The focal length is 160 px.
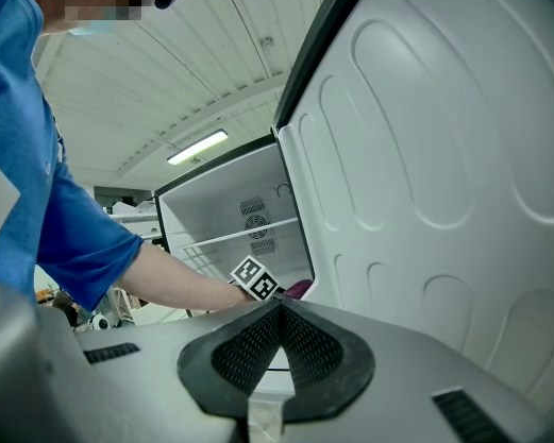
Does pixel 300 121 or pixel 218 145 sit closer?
pixel 300 121

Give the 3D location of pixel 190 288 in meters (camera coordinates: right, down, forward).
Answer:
(-0.169, 0.131, 0.282)

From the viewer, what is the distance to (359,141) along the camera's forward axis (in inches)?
4.43

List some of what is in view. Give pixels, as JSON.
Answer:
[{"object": "open door", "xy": [450, 163]}]

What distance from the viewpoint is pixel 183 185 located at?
0.37 meters

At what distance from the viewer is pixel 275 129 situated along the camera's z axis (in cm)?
23.9

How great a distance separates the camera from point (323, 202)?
19.3 cm

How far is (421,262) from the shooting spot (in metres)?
0.08

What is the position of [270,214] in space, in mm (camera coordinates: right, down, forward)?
(-21, -25, 531)

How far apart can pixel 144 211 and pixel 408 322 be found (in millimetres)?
3990

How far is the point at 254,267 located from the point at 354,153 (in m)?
0.31

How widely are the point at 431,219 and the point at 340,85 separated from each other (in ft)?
0.41

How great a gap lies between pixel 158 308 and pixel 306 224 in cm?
95.9

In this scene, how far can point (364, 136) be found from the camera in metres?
0.11

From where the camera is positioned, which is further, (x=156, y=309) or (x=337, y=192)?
(x=156, y=309)

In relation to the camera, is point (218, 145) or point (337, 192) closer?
point (337, 192)

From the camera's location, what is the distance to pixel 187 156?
242.5 cm

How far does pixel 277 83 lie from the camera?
165.9 cm
